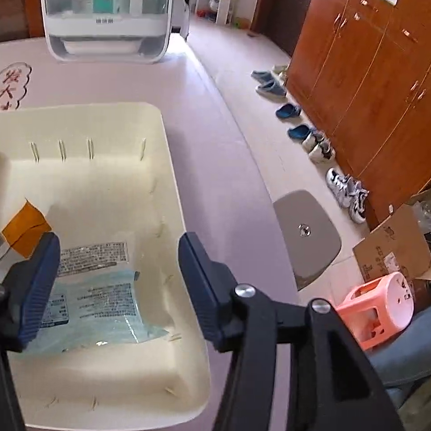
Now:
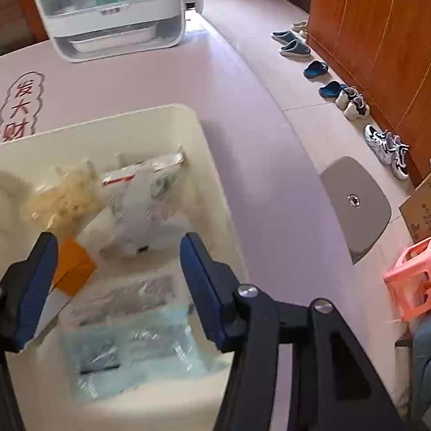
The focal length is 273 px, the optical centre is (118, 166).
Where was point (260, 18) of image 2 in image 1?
[243, 55]
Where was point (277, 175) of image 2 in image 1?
[227, 182]
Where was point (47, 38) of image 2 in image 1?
[42, 34]
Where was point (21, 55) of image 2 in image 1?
[14, 46]
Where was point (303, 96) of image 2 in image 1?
[270, 133]
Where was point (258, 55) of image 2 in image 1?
[234, 89]
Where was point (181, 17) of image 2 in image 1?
[165, 37]
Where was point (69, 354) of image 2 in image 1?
hidden
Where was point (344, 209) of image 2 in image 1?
[294, 236]
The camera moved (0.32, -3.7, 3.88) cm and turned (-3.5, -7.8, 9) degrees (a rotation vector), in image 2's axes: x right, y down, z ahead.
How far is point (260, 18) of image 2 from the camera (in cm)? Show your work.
Match in image 1: (243, 55)
Lens distortion: too large to triangulate
Estimated depth ≈ 182.5 cm
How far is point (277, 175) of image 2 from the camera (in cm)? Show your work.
Match in image 1: (227, 182)
Lens distortion: too large to triangulate
Estimated depth ≈ 28.3 cm
